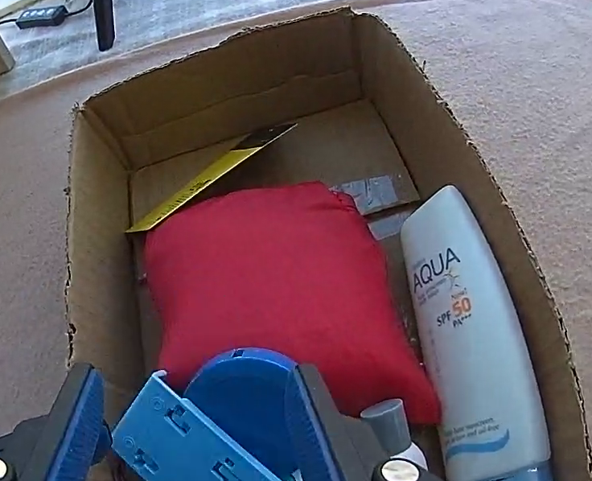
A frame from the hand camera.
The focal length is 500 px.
depth of point (326, 458)
[A] 8.5 cm [B] 4.9 cm
=> [A] 8.5 cm
How far does point (273, 351) lie from the point of view of this shot?
[A] 33.6 cm [B] 8.3 cm [C] 67.8 cm [D] 16.7 cm
=> [D] 16.7 cm
Nearer to camera: point (215, 249), or point (51, 239)?
[A] point (215, 249) [B] point (51, 239)
=> [A] point (215, 249)
So which is further, point (294, 224) or point (353, 109)?
[A] point (294, 224) [B] point (353, 109)
=> [B] point (353, 109)
For this image, determine the depth of point (491, 112).
[A] 27.5 cm [B] 15.8 cm [C] 47.8 cm
=> [A] 27.5 cm
Tell me the distance between point (353, 109) and point (491, 112).
[A] 1.9 cm [B] 4.0 cm [C] 8.5 cm
=> [C] 8.5 cm
Now find how far point (326, 458) is from point (51, 239).
[A] 46.8 cm [B] 153.1 cm [C] 25.8 cm [D] 84.6 cm
=> [C] 25.8 cm
